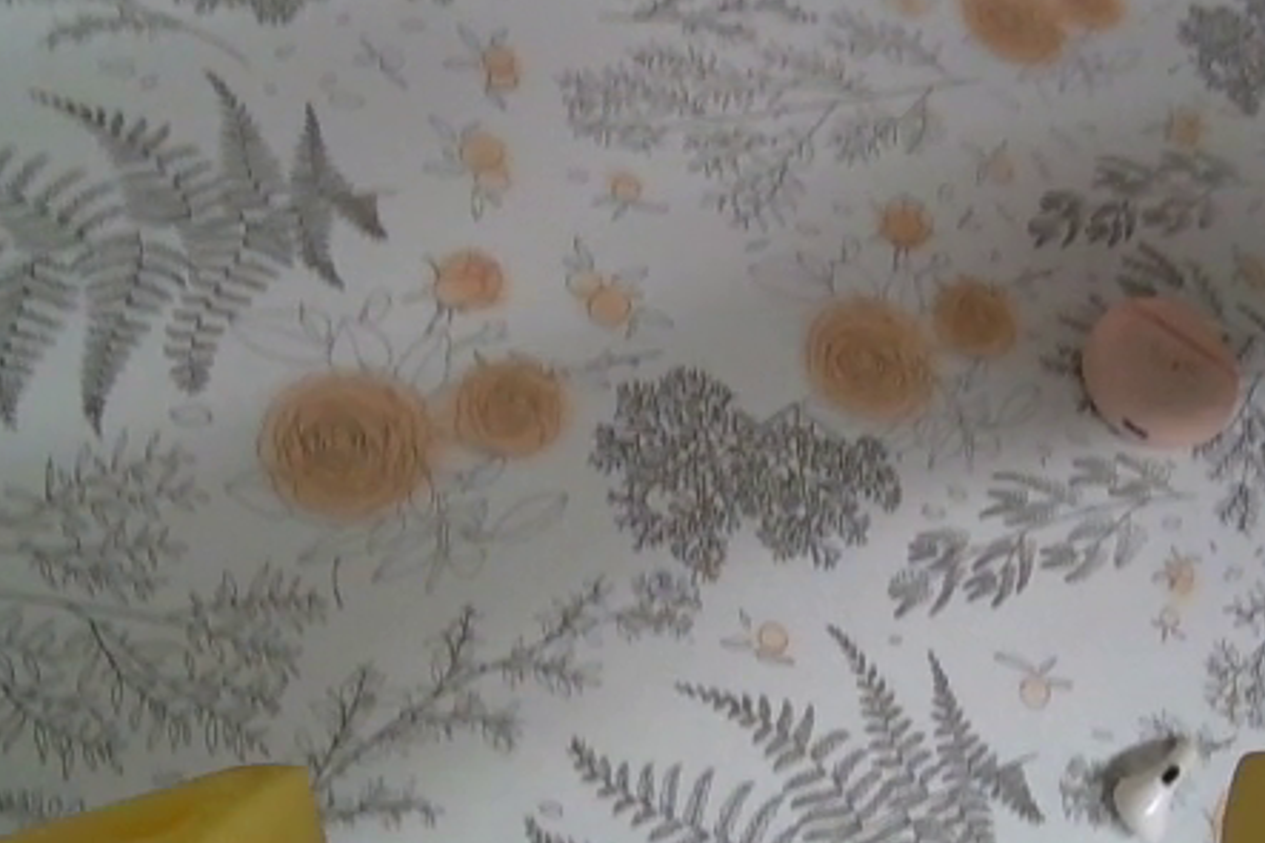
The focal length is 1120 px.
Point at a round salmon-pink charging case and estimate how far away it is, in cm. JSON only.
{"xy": [1157, 372], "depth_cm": 33.3}
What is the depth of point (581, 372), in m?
0.30
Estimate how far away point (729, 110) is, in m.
0.36
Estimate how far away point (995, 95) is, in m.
0.40
